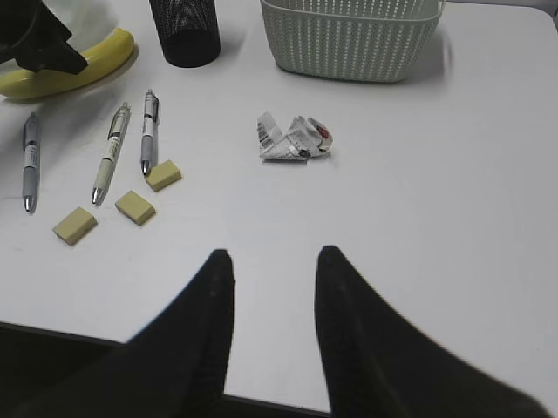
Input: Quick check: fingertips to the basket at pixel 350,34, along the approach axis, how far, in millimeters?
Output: About 384 mm along the axis.
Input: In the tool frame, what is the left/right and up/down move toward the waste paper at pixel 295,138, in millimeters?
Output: Shift 24 mm right and 56 mm down.
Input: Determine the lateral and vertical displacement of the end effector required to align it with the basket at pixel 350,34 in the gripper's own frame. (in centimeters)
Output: Go 8.5 cm right and 3.8 cm up.
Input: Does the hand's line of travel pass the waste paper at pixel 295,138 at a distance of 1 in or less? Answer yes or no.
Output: No
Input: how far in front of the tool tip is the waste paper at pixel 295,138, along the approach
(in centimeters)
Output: 31.7 cm in the pointing direction.
